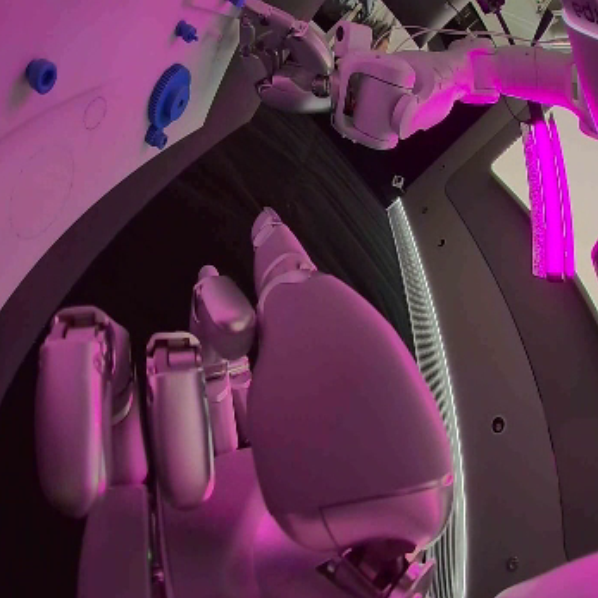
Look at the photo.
### i need the depth for point (404, 249)
That's 218.5 centimeters.

### point (478, 386) further than 230 centimeters from cam
(Y/N)
N

### Which of point (469, 171) and point (73, 262) is at the front, depth-wise?
It looks like point (73, 262) is nearer.

### How far from point (404, 249) is point (407, 242)?
7.3 centimeters

### From this vantage point, how far off is point (407, 242)?
It's about 219.0 centimeters away.

### how far apart point (233, 76) and point (90, 137)
34.3 centimeters

### Point (469, 171) from point (478, 386), distance?
They're about 169.6 centimeters apart.

